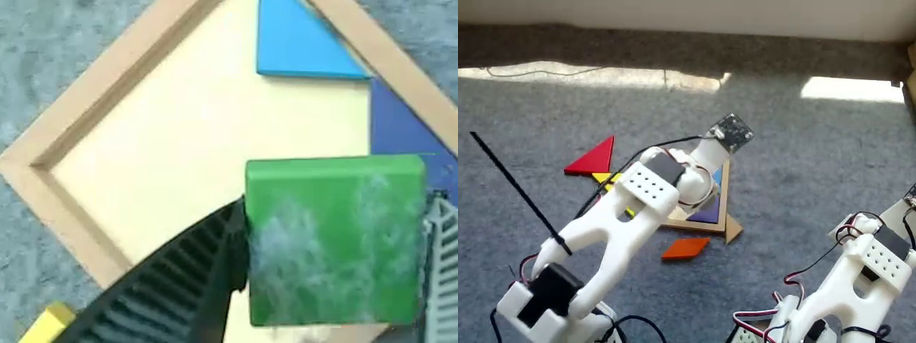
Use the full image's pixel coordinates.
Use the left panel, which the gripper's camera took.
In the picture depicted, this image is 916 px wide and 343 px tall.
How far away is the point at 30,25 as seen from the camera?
0.643 feet

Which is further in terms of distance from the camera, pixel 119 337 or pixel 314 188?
pixel 314 188

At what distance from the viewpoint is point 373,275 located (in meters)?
0.12

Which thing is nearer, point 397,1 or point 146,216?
point 397,1

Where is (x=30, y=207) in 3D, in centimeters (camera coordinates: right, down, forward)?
(-6.3, 1.1, 19.4)

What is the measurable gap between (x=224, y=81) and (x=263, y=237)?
0.07m

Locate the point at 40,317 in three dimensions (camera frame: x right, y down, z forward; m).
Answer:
(-0.063, 0.049, 0.208)

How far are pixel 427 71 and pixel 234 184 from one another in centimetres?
6.7

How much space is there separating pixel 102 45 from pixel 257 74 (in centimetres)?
5.5

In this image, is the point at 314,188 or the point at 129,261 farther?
the point at 129,261

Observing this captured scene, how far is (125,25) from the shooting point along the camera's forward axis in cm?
18.8

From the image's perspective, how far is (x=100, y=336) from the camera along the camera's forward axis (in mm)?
90

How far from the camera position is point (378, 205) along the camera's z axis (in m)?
0.12

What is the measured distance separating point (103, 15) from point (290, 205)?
10.5 centimetres

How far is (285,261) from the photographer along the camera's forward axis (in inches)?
4.84

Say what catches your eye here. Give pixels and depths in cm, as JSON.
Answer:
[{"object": "light blue triangle", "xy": [303, 35], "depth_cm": 16.3}, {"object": "square wooden tray", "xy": [137, 47], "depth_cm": 17.8}]

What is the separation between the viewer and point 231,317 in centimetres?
18.4

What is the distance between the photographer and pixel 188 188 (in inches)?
7.21
